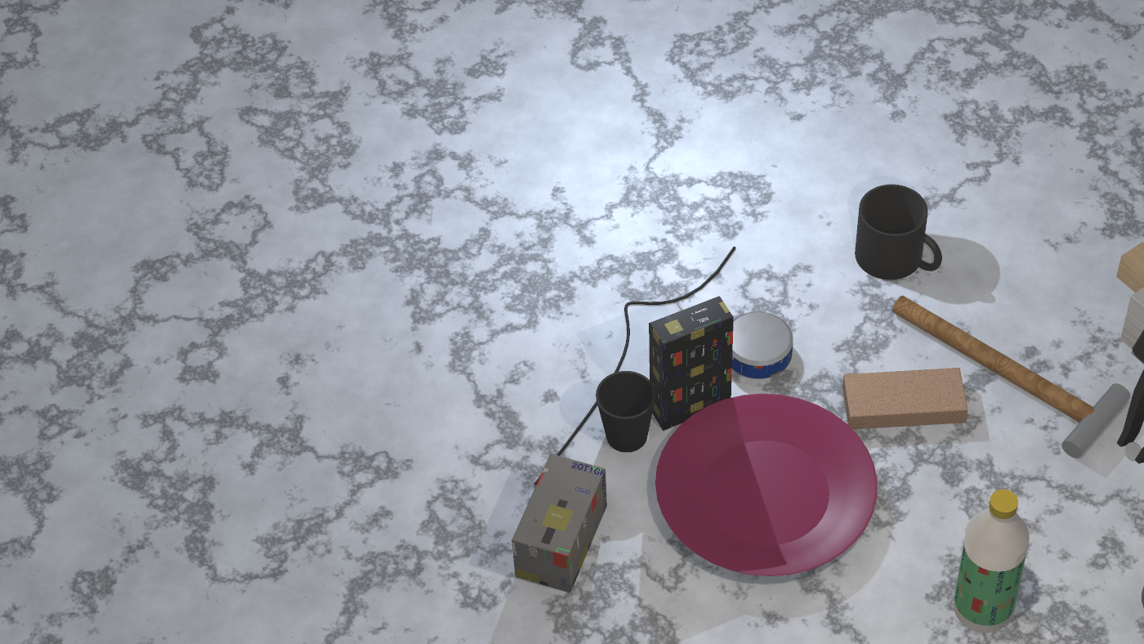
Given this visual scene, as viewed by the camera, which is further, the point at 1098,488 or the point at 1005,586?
the point at 1098,488

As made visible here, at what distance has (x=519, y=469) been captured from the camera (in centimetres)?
281.0

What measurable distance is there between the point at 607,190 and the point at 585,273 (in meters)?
0.146

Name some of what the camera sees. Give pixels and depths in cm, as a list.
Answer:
- box (690,360): 275.4 cm

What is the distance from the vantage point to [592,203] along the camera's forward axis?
3.074m

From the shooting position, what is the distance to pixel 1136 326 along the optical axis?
2.858 m

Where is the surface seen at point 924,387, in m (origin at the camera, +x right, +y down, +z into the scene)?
(0.428, 0.080, 2.832)

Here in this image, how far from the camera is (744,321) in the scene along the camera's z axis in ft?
9.500

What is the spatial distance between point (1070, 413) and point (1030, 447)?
66 millimetres

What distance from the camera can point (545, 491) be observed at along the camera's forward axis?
2693mm

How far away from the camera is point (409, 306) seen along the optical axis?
117.10 inches

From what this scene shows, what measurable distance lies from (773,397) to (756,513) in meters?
0.159

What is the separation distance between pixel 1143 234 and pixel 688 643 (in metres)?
0.850

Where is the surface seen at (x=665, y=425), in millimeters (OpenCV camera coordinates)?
(114, 126, 2831)

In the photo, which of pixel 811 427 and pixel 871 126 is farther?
pixel 871 126

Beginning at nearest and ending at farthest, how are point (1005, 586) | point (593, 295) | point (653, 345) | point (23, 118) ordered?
point (1005, 586)
point (653, 345)
point (593, 295)
point (23, 118)

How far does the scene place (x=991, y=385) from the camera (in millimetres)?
2865

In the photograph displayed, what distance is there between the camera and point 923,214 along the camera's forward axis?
9.674 feet
